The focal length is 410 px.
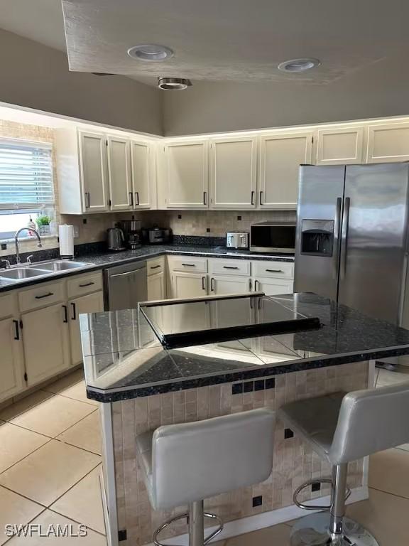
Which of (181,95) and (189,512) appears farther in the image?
(181,95)

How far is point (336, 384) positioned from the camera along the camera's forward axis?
2.03 m

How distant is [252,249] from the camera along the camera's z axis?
14.9ft

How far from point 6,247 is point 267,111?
9.46 ft

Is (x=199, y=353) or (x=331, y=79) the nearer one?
(x=199, y=353)

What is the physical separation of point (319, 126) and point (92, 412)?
3.39 meters

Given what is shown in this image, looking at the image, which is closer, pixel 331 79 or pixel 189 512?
pixel 189 512

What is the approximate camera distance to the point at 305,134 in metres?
4.25

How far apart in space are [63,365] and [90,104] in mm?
2353

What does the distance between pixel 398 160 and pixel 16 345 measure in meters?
3.69

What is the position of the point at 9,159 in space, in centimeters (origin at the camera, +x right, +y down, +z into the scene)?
(-180, -105, 382)

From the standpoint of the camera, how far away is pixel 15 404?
127 inches

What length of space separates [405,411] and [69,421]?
91.4 inches

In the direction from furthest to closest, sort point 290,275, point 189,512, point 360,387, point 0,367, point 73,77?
point 290,275, point 73,77, point 0,367, point 360,387, point 189,512

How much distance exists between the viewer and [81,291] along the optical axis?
3.68 metres

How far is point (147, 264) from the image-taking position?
179 inches

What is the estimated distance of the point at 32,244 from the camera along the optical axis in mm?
3994

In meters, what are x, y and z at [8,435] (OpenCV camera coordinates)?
(-1.33, 1.10, 2.81)

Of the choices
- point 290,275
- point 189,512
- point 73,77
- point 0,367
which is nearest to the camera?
point 189,512

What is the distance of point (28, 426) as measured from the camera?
2.93m

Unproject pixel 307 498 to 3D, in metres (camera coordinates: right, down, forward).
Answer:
(0.52, 1.13, 2.06)

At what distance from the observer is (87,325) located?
208 centimetres

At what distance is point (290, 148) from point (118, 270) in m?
2.19
